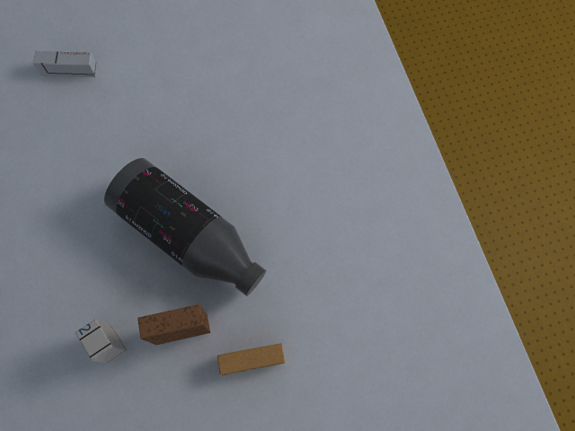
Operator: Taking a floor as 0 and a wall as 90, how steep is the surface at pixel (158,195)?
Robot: 9 degrees.
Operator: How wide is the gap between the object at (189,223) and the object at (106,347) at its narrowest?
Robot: 8.1 cm.
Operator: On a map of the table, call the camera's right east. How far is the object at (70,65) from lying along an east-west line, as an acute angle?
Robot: 0 degrees.
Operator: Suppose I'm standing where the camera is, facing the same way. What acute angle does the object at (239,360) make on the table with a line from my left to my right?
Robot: 11 degrees.
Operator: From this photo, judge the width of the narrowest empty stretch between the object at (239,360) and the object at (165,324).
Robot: 2.3 cm.
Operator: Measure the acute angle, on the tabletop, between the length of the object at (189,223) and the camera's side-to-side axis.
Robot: 37 degrees.
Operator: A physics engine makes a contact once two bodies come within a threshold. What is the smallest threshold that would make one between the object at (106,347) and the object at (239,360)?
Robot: 8.4 cm.
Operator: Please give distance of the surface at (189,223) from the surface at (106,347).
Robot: 12.5 cm.
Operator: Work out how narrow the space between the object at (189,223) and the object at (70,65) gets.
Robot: 13.4 cm.
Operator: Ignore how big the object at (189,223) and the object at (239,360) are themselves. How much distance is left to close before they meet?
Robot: 4.7 cm.
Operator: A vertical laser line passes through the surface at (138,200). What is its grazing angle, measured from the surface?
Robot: 69 degrees.
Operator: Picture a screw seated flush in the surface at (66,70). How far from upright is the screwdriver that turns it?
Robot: 90 degrees.
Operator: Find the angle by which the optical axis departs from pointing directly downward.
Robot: 19 degrees.
